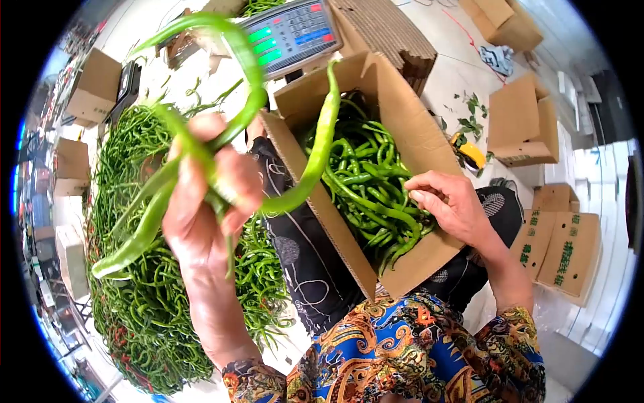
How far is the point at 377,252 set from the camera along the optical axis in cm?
41.9

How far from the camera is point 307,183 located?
166 mm

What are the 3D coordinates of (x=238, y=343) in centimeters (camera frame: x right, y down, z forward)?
(-12.6, 19.6, 21.9)

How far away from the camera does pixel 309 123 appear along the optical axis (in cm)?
40.7

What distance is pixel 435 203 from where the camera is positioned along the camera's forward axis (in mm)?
236

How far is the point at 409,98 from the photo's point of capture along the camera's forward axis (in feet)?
0.912

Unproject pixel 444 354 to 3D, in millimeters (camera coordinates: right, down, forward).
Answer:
(152, 196, 181)

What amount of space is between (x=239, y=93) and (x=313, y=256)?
0.679 m

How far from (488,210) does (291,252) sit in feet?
1.183

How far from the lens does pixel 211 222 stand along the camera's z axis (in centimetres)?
14.5

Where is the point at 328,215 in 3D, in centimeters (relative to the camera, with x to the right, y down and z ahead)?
(0.1, 2.0, 34.9)

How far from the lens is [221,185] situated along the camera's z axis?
104mm

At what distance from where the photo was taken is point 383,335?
27.6 cm

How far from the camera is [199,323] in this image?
20.6 centimetres

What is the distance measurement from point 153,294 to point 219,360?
460mm

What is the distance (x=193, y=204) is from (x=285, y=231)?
21.6 cm
